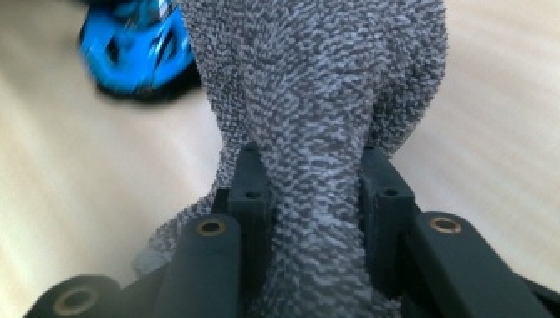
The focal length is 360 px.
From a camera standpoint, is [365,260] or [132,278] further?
[132,278]

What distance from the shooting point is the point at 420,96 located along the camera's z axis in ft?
0.322

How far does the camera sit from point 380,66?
0.279ft

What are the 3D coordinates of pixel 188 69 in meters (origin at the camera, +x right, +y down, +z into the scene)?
(-0.046, -0.045, 0.178)

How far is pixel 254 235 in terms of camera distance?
0.239 feet

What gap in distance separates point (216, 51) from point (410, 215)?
6.6 centimetres

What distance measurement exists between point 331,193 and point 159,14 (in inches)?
5.94

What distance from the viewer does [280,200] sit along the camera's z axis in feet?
0.257

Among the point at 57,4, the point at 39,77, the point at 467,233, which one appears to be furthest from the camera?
the point at 57,4

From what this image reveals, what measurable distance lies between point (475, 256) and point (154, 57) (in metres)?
0.163

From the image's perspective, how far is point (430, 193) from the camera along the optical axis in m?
0.157

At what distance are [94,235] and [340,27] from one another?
0.141 m

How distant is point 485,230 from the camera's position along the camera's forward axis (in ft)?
0.492

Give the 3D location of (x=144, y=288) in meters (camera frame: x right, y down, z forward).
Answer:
(-0.024, 0.023, 0.064)

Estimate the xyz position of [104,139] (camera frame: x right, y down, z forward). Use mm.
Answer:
(-89, -10, 182)

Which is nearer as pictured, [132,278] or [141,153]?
[132,278]

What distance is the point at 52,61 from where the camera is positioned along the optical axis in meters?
0.206

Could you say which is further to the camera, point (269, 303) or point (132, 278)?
point (132, 278)

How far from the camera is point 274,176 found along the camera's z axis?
8.1cm

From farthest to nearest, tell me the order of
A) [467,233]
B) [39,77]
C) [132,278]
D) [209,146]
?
[39,77]
[209,146]
[132,278]
[467,233]

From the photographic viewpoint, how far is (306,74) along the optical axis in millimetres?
81

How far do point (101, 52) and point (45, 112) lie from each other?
0.157 ft

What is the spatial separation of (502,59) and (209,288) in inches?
7.46
